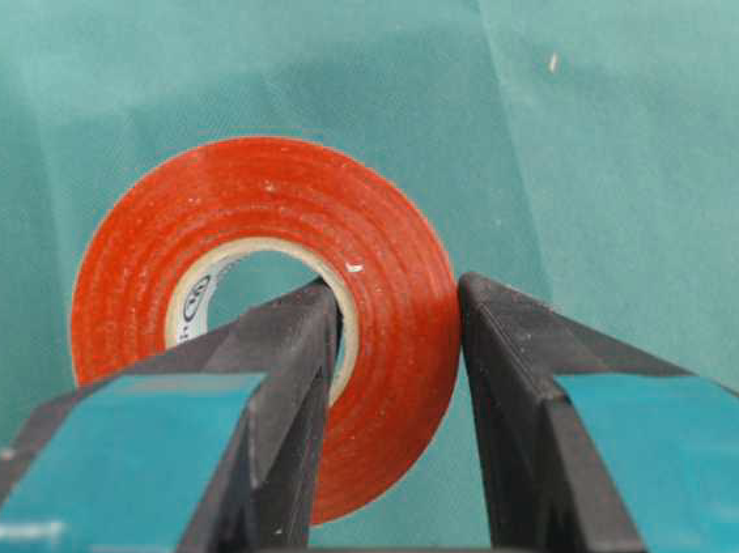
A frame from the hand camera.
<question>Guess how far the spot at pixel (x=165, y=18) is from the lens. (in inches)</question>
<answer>10 in</answer>
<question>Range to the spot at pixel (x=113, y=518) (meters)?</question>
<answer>0.07 m</answer>
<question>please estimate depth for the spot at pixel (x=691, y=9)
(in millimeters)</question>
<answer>241 mm</answer>
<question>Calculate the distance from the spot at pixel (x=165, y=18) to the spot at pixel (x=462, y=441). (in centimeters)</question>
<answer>16 cm</answer>
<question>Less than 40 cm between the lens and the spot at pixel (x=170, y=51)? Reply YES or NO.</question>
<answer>YES</answer>
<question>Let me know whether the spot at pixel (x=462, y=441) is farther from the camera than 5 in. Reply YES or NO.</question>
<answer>YES</answer>
